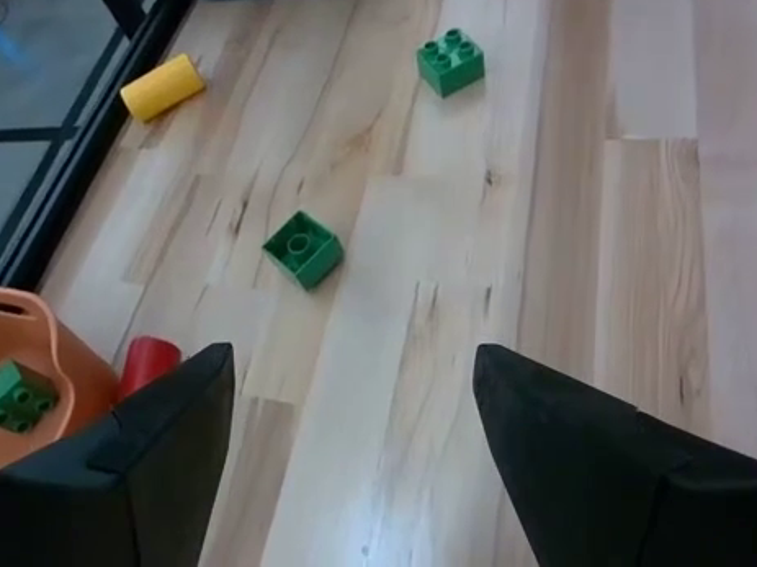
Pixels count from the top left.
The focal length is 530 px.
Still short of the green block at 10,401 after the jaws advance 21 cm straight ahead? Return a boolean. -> False
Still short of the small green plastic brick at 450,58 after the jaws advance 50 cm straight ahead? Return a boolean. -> False
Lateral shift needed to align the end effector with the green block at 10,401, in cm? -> Left 18.1 cm
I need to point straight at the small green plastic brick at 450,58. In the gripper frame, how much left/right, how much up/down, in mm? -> Right 78 mm, up 73 mm
